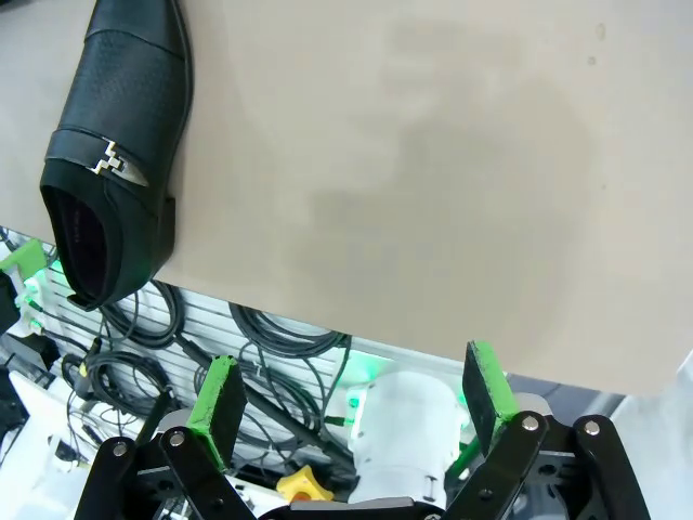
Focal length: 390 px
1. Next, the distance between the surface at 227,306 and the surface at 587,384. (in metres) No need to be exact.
Approximately 0.47 metres.
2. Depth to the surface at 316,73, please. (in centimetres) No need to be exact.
Roughly 24 centimetres from the viewpoint.
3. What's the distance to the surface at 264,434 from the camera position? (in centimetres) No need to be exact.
68 centimetres from the camera.
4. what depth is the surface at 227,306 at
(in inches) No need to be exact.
Roughly 22 inches.
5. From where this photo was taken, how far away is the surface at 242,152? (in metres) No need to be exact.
0.27 metres, roughly.
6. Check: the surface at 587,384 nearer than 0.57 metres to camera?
yes
